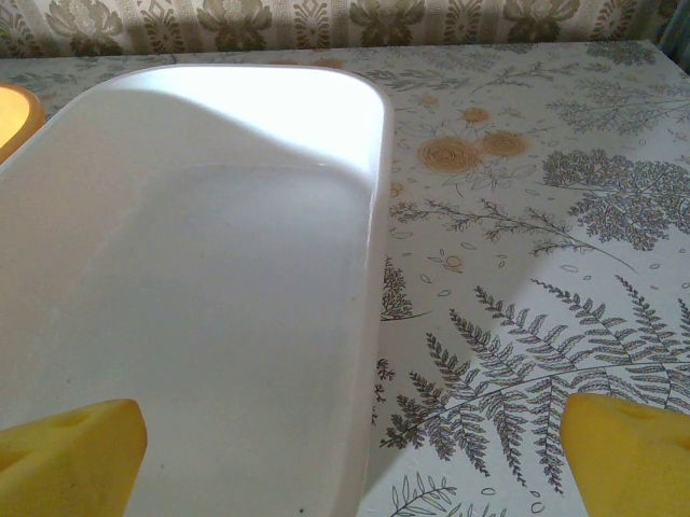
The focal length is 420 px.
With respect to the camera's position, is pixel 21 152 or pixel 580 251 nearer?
pixel 21 152

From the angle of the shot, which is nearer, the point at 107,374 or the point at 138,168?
the point at 107,374

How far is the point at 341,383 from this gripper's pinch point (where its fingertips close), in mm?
83

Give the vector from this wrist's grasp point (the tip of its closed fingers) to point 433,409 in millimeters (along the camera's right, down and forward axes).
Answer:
(33, 25, 76)

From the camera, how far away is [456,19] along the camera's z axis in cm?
38.9

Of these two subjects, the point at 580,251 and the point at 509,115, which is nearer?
the point at 580,251

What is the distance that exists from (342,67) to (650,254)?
10.83 inches

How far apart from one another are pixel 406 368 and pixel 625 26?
41.4 centimetres

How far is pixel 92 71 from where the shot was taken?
1.232ft

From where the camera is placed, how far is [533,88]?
33.2cm

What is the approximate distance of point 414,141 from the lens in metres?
0.290

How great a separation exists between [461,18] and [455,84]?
0.319ft

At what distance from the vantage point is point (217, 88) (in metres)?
0.242

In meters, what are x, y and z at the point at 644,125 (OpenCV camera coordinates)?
(0.210, -0.094, 0.295)

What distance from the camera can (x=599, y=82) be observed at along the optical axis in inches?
13.26

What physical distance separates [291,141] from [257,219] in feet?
0.188

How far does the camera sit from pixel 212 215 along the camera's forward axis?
0.242 meters

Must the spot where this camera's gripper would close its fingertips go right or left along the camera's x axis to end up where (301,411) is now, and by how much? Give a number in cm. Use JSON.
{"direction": "left", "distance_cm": 2.0}

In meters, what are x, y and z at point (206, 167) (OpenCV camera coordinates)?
(-0.091, -0.058, 0.269)

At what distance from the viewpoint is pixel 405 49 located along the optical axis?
0.386 m

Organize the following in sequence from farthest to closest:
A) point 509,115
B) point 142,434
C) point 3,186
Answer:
point 509,115 → point 3,186 → point 142,434

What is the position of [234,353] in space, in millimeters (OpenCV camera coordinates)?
(-50, 42, 185)

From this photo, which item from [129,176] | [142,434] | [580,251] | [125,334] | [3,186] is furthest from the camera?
[129,176]

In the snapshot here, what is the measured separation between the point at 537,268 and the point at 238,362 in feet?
0.502

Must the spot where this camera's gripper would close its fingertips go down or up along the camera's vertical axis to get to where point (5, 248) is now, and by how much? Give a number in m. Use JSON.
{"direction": "up", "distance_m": 0.040}

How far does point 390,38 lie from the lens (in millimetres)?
402

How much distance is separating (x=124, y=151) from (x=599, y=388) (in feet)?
0.870
